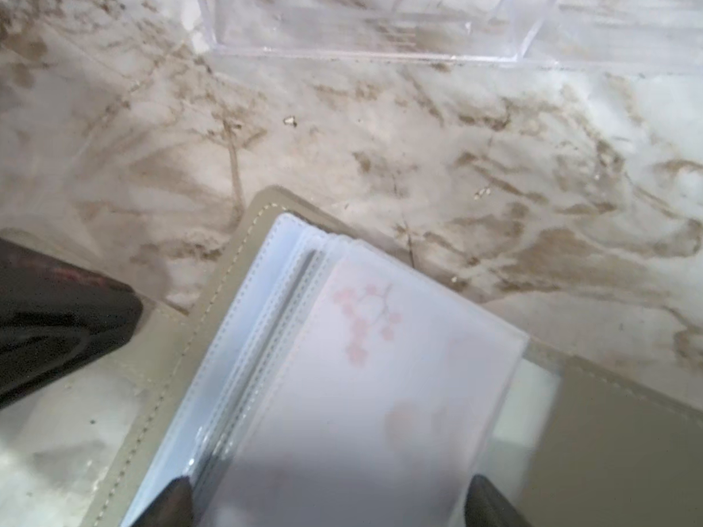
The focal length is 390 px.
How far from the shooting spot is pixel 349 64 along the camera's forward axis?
0.418ft

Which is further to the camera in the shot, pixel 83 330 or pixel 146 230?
pixel 146 230

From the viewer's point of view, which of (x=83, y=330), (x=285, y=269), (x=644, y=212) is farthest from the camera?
(x=644, y=212)

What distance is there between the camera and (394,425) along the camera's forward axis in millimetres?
98

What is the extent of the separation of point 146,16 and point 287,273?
8.9 centimetres

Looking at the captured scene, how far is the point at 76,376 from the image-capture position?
0.334 ft

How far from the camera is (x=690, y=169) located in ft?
0.452

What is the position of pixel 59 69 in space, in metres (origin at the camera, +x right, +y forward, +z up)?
(-0.089, 0.115, 0.055)

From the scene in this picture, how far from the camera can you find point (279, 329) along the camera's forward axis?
0.102 meters

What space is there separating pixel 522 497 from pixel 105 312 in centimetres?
12.1

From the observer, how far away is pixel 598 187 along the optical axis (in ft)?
0.434

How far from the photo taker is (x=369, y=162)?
0.123 m

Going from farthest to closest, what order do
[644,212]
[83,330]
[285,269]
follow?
[644,212] → [285,269] → [83,330]

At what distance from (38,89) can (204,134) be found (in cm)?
5.1

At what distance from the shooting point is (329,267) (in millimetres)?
105

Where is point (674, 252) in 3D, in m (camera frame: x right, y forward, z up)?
(0.105, 0.132, 0.003)

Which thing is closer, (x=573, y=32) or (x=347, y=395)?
(x=347, y=395)

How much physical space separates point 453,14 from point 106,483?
0.170m

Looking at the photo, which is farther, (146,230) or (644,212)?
(644,212)

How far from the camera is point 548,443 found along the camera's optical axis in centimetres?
11.6

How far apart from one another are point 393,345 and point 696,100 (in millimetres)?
136

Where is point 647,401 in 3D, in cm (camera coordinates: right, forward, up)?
(9.0, 12.2, -4.0)
